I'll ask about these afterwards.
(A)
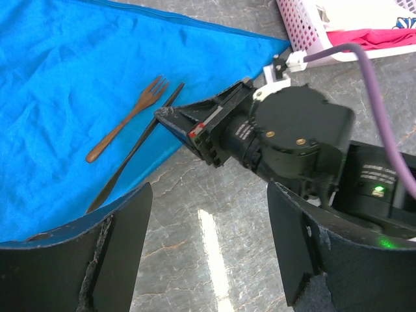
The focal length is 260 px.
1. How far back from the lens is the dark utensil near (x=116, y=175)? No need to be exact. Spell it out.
thirty-four centimetres
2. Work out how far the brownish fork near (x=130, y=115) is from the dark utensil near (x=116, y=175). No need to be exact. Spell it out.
nine centimetres
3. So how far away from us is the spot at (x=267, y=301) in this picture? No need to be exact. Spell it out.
thirty-nine centimetres
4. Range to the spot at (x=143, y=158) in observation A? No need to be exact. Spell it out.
thirty-six centimetres
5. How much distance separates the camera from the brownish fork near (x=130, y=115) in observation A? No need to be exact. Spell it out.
thirty-six centimetres
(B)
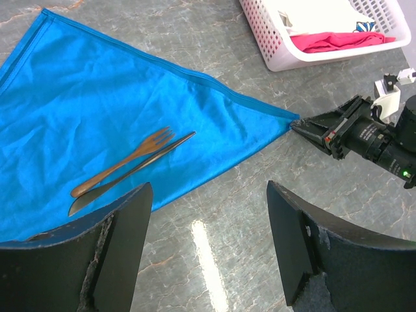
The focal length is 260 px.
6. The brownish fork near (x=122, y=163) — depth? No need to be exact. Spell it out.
thirty-six centimetres
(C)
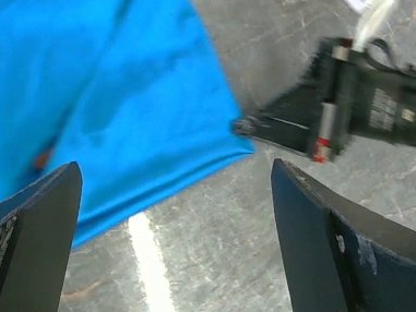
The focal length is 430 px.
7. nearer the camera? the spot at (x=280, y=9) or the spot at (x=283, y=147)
the spot at (x=283, y=147)
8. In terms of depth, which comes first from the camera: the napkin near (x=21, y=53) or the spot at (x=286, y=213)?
the spot at (x=286, y=213)
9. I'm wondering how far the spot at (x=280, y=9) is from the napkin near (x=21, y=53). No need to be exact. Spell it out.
twenty-eight centimetres
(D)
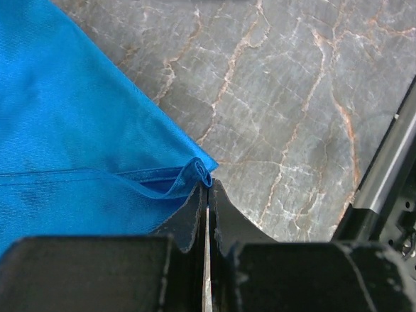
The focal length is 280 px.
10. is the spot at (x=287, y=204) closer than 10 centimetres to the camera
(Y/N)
N
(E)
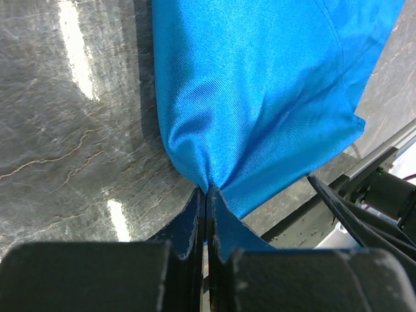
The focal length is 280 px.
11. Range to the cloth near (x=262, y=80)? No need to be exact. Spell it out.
seventeen centimetres
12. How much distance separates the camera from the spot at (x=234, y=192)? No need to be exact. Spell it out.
eighteen centimetres
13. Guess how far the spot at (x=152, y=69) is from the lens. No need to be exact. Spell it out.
twelve centimetres
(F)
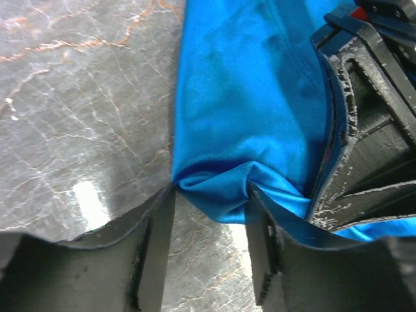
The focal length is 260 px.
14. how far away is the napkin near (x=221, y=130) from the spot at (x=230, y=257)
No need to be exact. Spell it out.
eight centimetres
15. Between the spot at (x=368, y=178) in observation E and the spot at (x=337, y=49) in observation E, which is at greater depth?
the spot at (x=368, y=178) in observation E
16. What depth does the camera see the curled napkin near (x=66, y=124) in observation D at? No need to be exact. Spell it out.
sixteen centimetres
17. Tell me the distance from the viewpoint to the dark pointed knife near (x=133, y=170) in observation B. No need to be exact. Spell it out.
thirty-six centimetres
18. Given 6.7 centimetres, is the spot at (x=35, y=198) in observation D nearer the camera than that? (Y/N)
N
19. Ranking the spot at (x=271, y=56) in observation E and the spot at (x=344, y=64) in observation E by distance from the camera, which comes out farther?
the spot at (x=344, y=64) in observation E
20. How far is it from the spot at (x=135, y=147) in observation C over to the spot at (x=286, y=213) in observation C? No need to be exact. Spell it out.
twenty-five centimetres
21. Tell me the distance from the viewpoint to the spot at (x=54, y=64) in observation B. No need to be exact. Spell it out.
thirty-six centimetres
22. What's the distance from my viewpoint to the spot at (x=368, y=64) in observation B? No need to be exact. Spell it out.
sixty-three centimetres
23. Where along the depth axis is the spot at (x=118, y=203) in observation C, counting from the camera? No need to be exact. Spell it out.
thirty-five centimetres
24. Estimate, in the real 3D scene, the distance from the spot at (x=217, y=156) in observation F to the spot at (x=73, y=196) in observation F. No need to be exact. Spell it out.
nine centimetres
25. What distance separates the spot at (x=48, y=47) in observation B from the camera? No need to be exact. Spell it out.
thirty-six centimetres
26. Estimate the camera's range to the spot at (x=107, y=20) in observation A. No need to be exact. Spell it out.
thirty-eight centimetres
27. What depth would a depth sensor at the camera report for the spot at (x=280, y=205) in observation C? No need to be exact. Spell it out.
fourteen centimetres
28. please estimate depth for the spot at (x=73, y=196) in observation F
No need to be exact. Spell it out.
fourteen centimetres
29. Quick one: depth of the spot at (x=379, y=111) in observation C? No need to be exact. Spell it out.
thirty-three centimetres
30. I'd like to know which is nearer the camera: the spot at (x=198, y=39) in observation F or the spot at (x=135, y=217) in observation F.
the spot at (x=135, y=217) in observation F
